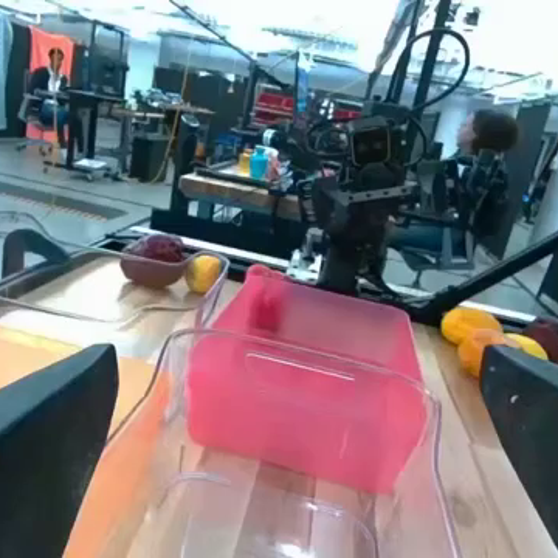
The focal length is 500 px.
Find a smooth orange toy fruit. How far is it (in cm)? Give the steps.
Location: (464, 320)
Edge pixels: (442, 330), (491, 315)
Apparent size = √((491 − 442)² + (330 − 315)²) = 51 px
Physical size ≈ 6.6 cm
Depth = focal length × physical size ÷ apparent size = 500 × 6.6 ÷ 51 = 64.7 cm
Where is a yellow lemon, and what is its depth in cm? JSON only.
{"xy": [205, 264], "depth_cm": 68.7}
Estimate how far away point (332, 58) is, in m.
4.925
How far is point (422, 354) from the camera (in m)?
0.636
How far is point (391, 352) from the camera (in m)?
0.576
